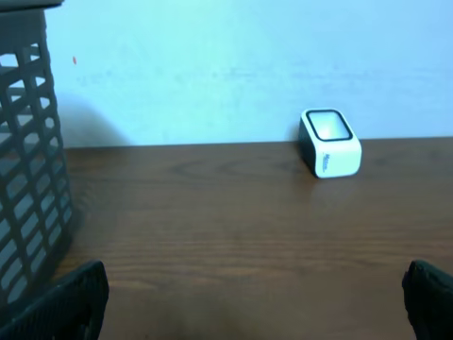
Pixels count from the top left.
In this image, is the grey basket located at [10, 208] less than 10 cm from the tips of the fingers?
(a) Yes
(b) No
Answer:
(b) No
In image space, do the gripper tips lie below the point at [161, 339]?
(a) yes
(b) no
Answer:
(b) no
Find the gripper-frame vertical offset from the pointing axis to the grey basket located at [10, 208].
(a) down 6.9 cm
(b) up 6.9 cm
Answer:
(a) down 6.9 cm
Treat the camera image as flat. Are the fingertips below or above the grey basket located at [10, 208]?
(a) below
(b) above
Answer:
(a) below
